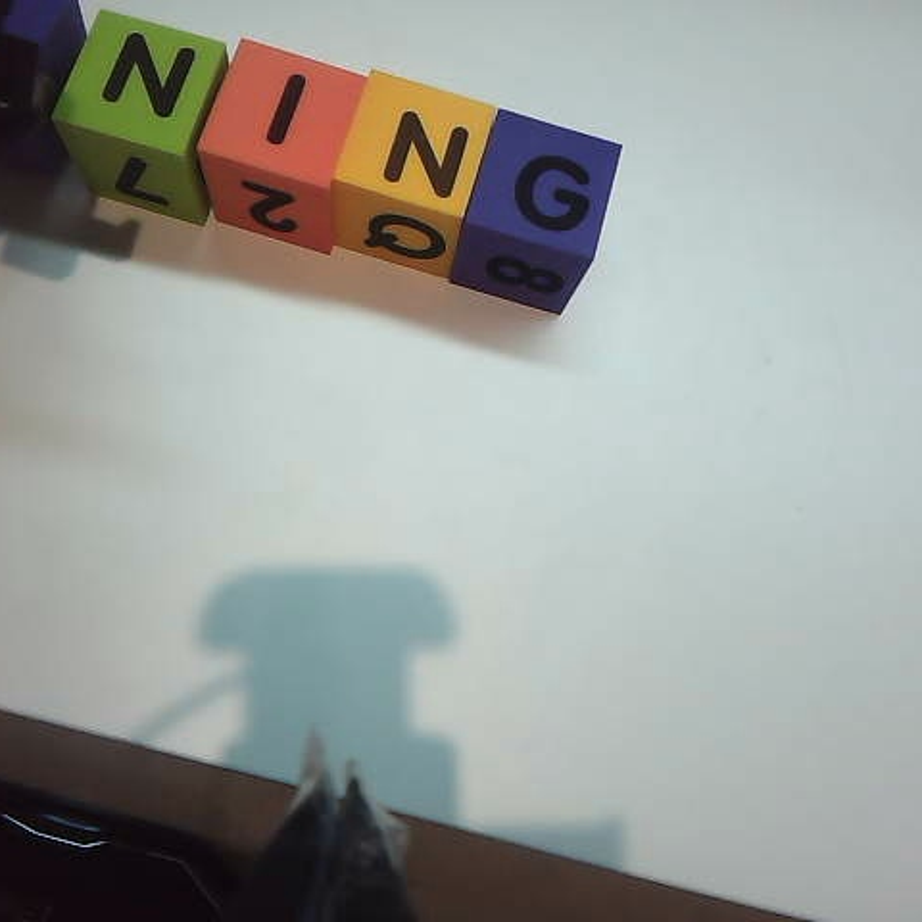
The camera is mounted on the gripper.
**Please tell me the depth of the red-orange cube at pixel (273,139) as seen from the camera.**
12.9 inches

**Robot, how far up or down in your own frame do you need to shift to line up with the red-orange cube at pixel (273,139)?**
up 0.5 inches

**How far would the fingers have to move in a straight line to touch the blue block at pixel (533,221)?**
10.6 inches

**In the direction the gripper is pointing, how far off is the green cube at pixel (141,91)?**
11.2 inches

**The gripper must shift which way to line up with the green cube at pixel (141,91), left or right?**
left

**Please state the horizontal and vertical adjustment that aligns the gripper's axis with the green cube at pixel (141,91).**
left 3.9 inches / up 1.1 inches

